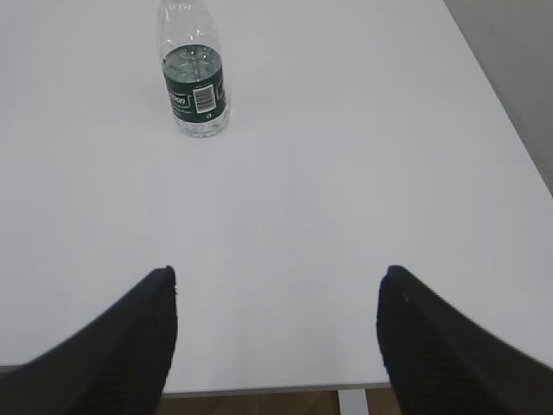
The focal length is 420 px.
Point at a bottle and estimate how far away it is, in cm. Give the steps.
Pixel: (187, 35)
Endpoints: (163, 72), (221, 61)
Apparent span = √((221 - 163)² + (72 - 61)²) = 59 px
Real span ≈ 5.7 cm
Depth = focal length × real span / apparent span = 420 × 5.7 / 59 = 40.6 cm
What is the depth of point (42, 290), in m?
0.357
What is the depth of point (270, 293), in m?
0.355
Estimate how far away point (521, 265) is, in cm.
37.3
